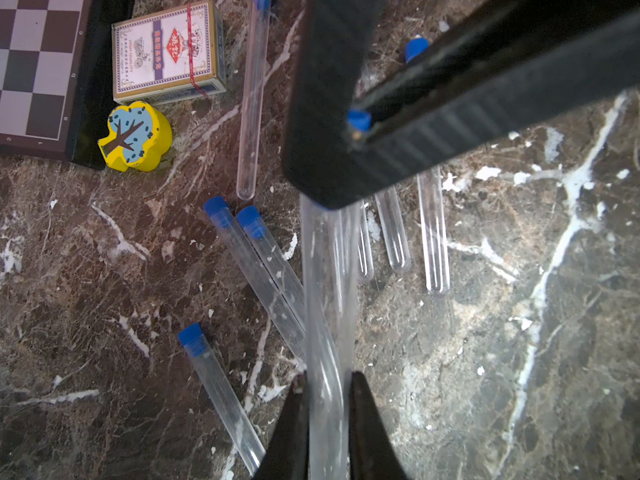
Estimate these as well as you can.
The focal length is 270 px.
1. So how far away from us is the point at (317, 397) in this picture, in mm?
Estimated at 83 millimeters.
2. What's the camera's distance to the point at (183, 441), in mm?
I'd say 211 millimeters.
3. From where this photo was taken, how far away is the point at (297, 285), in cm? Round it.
Estimated at 20 centimeters.
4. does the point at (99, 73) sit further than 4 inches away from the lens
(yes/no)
yes
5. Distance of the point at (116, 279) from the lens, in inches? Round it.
It's 9 inches away.
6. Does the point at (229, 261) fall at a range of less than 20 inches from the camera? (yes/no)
yes
